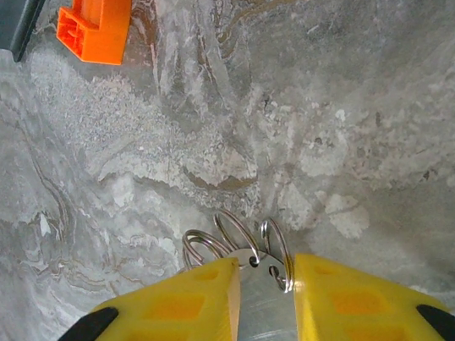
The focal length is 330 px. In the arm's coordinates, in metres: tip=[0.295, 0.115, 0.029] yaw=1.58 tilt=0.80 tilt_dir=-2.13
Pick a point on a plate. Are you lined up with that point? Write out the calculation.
Plate: pixel (264, 316)
Spot straight below the gripper: (296, 256)
Gap right in the image ≈ -0.014 m
Gap up in the image ≈ -0.025 m
Image right, in the arm's axes = (cos(yaw), sin(yaw)) = (cos(1.58), sin(1.58)) = (-0.009, 1.000)
Image up, in the arm's axes = (-sin(yaw), cos(yaw)) = (-1.000, -0.009)
Move = gap right × image right + gap up × image up = -0.014 × (-0.009, 1.000) + (-0.025) × (-1.000, -0.009) = (0.025, -0.014) m
Goal = tip + move = (0.295, 0.115) + (0.025, -0.014) = (0.320, 0.101) m
Length of the move = √(0.025² + (-0.014)²) = 0.029 m
Lined up (within 0.02 m)? 0.029 ≥ 0.02, so no
